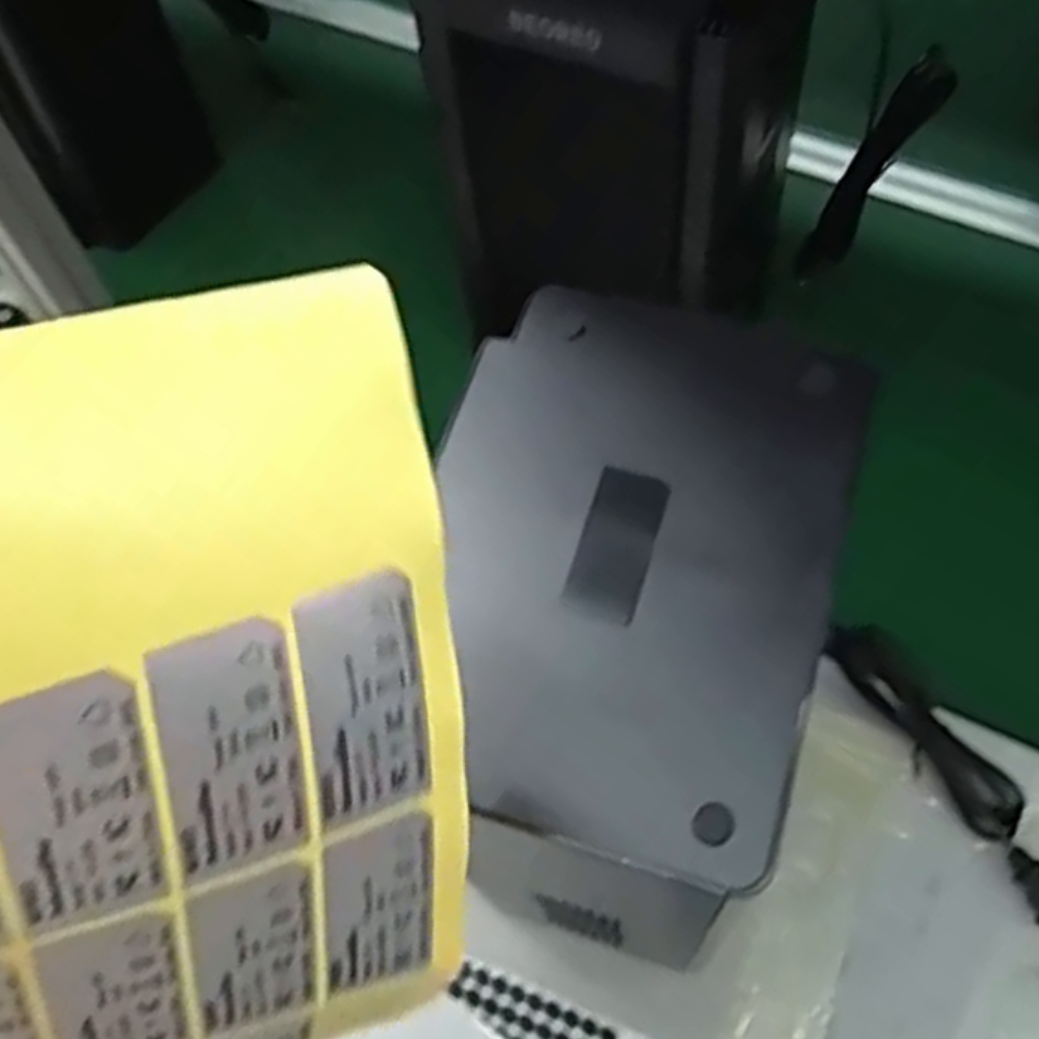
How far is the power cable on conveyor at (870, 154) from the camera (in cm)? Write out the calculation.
Edges: (945, 59), (799, 279)
Physical span ≈ 16.1 cm
Span in the image = sqrt((945 - 799)^2 + (279 - 59)^2) = 264 px
Focal length ≈ 1100 px
Depth = focal length * physical span / span in the image = 1100 * 16.1 / 264 = 67.1 cm
